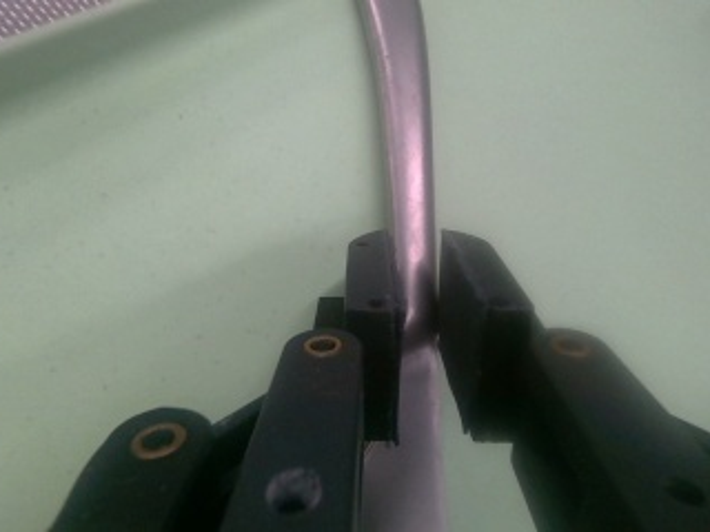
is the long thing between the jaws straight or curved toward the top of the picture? curved
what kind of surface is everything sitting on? a plain pale green surface
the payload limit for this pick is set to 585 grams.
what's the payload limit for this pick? 585 grams
What's the camera's distance to the point at (409, 167)? approximately 11.0 cm
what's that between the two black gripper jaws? a shiny metal utensil handle
